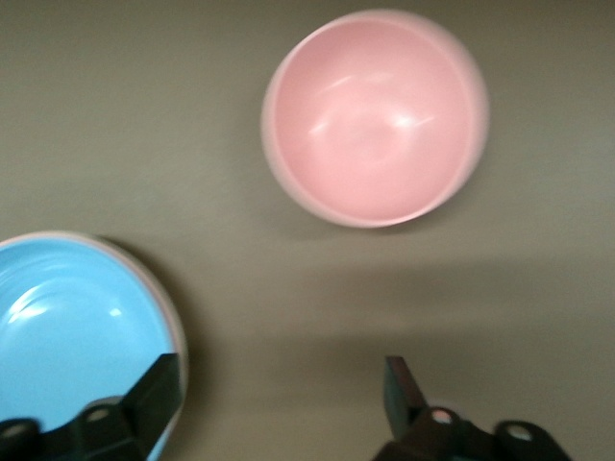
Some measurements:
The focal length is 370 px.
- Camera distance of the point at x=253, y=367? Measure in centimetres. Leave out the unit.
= 29.1
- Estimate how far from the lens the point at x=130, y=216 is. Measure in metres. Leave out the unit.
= 0.298
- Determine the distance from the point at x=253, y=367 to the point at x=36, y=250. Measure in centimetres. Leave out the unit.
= 19.0
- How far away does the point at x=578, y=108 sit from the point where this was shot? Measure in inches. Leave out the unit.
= 11.0
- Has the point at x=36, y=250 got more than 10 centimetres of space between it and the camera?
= yes
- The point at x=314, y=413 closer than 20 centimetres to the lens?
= no
